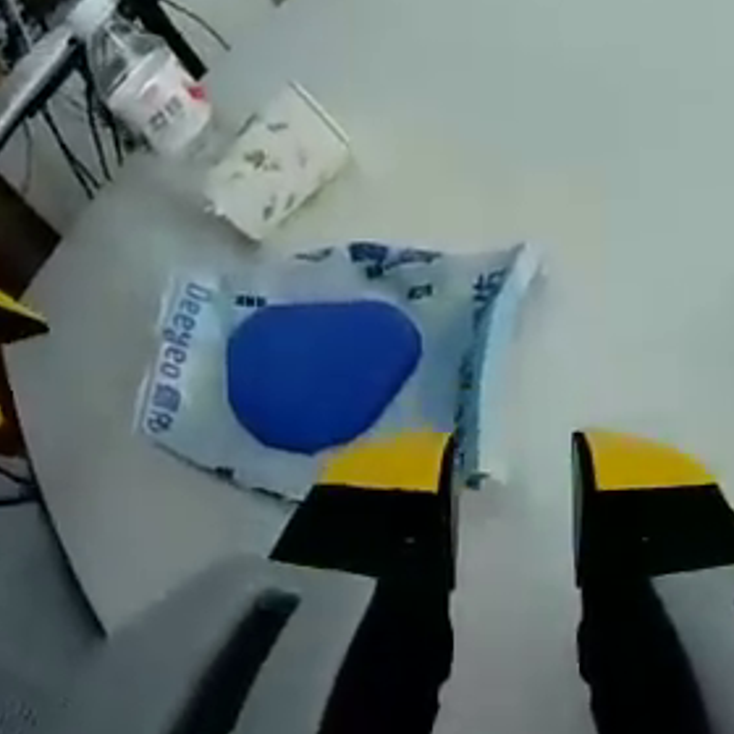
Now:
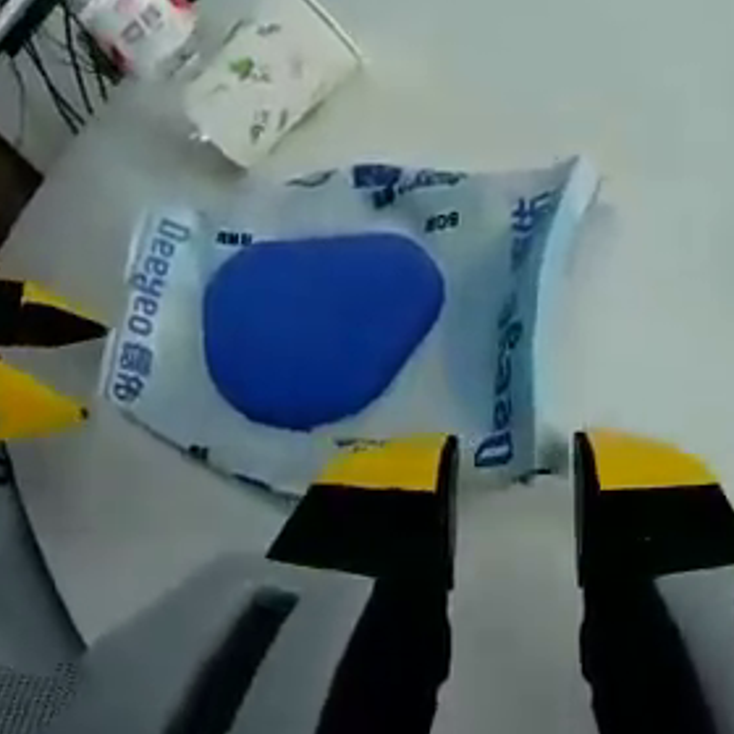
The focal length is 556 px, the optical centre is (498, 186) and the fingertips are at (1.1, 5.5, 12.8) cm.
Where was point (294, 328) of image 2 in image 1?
[303, 374]
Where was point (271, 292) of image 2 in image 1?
[282, 344]
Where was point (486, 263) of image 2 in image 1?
[453, 326]
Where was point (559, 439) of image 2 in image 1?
[500, 481]
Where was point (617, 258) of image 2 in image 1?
[558, 323]
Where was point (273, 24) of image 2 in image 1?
[281, 122]
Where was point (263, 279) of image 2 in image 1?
[275, 334]
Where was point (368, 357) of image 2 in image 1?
[359, 398]
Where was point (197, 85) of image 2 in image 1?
[217, 171]
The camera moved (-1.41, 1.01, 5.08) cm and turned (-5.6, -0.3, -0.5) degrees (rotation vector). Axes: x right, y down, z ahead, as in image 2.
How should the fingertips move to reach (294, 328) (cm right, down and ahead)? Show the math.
Same point in image 1: (303, 374)
Lens distortion: too large to triangulate
Estimated depth ≈ 18.1 cm
Right of the camera ≈ -7.1 cm
Down from the camera ≈ 5.0 cm
Offset = (right, down, depth) - fingertips = (-7.1, 5.0, 18.1) - (1.1, 5.5, 12.8) = (-8.2, -0.5, 5.3) cm
If I closed now, would that point be between the fingertips? no
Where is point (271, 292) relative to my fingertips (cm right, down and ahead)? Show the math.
Same point in image 1: (282, 344)
Lens distortion: too large to triangulate
Estimated depth ≈ 19.4 cm
Right of the camera ≈ -8.6 cm
Down from the camera ≈ 4.0 cm
Offset = (right, down, depth) - fingertips = (-8.6, 4.0, 19.4) - (1.1, 5.5, 12.8) = (-9.7, -1.5, 6.6) cm
If I closed now, would that point be between the fingertips? no
